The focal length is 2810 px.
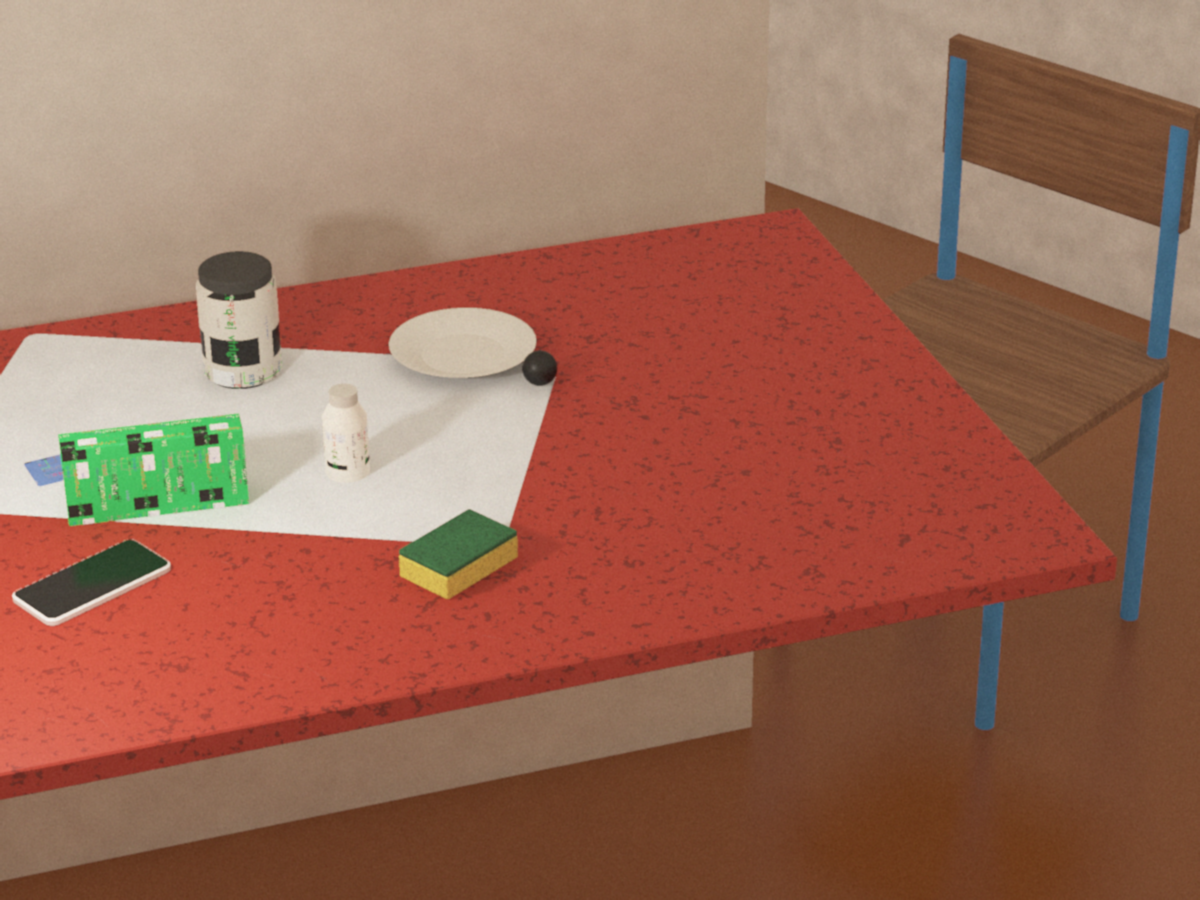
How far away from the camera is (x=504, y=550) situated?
2807mm

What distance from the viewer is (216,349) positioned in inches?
122.38

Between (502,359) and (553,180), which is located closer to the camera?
(502,359)

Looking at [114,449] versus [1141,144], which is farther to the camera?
[1141,144]

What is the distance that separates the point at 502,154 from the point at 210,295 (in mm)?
571

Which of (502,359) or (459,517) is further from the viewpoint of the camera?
(502,359)

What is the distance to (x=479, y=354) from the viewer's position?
10.471 feet

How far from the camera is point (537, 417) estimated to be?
121.05 inches

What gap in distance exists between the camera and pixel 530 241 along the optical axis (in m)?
3.592

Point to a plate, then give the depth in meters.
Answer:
(462, 342), 3.216 meters

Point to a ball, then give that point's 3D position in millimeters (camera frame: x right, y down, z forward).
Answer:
[539, 368], at (-67, -90, 3110)

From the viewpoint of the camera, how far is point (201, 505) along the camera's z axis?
290.9 centimetres

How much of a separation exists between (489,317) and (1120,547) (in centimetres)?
162.4

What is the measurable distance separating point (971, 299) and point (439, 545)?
1.673m

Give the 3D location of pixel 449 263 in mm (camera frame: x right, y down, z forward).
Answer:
(-182, -225, 3399)

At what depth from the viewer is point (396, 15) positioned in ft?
11.097

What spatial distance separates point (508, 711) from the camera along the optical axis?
3.947 meters

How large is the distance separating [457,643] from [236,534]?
30.7 cm

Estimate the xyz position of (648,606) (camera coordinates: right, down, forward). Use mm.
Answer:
(47, 153, 2753)
